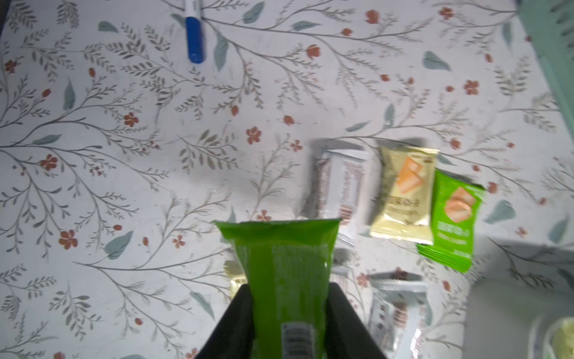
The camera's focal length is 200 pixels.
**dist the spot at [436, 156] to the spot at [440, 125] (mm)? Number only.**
32

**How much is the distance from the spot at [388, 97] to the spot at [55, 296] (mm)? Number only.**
384

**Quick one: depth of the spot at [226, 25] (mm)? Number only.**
217

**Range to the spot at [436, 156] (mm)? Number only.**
209

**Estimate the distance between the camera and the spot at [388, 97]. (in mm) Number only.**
213

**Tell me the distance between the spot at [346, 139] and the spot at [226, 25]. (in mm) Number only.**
172

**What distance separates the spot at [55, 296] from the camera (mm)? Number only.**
196

